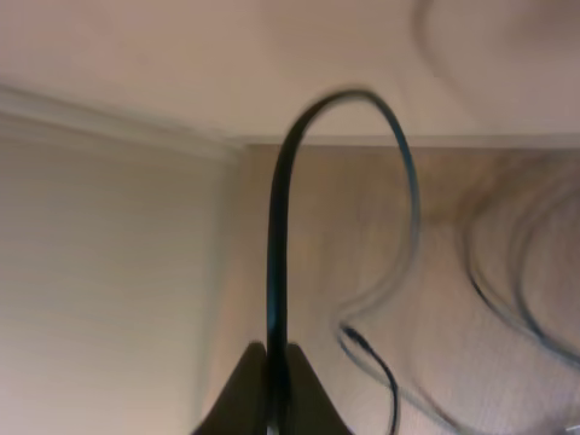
> I want to know how far the spot at pixel (108,216) is from the camera.
52.3 cm
> Camera-to-spot at pixel (94,309) range?
52.8 cm
> How far off is the spot at pixel (183,325) from the spot at pixel (94,309)?
14.9 cm
> Identify whichever of the spot at pixel (1,54) and the spot at pixel (245,406) lies farther from the camera.
the spot at pixel (1,54)
> Tell me the distance from the viewpoint to the spot at pixel (183,325).
63.2 cm
> which one closer to camera, the spot at pixel (407,303) or the spot at pixel (535,354)?
the spot at pixel (535,354)
